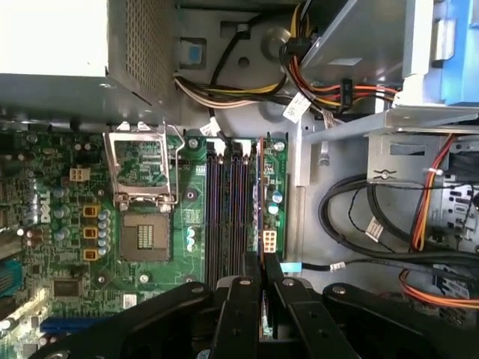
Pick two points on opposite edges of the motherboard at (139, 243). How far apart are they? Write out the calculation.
Actual span ≈ 22.3 cm
Edge pixels: (21, 243), (284, 243)
Apparent span = 284 - 21 = 263 px
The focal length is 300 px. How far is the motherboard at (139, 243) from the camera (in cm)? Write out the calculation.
Distance = focal length · actual span / apparent span = 300 · 22.3 / 263 = 25.4 cm
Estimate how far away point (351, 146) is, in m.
0.266
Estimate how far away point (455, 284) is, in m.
0.254
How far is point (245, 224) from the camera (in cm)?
24.7
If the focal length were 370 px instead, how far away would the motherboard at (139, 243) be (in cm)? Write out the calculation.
Distance = focal length · actual span / apparent span = 370 · 22.3 / 263 = 31.4 cm
